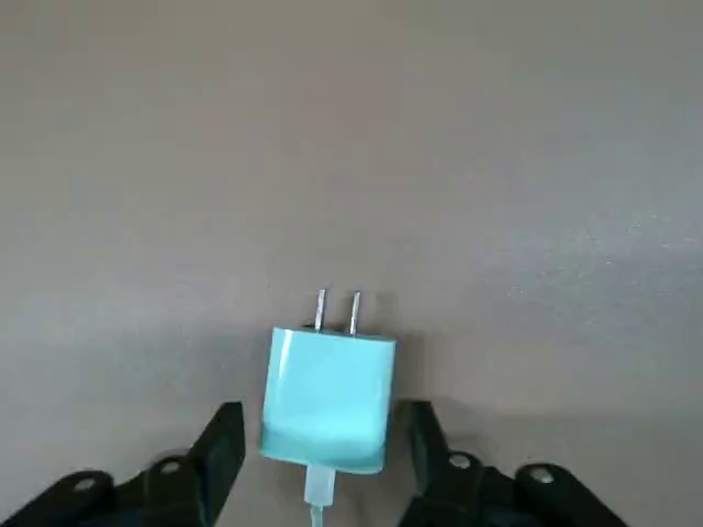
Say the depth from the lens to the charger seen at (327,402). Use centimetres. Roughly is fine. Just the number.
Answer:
14
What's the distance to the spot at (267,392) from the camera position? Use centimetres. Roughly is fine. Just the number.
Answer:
14
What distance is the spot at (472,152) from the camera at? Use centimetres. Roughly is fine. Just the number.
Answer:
16
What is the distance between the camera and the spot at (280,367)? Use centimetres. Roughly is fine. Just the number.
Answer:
14
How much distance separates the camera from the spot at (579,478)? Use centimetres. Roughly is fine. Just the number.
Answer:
15
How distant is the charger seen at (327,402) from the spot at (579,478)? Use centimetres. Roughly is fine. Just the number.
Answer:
9
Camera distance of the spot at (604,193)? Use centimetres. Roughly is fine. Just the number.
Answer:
15
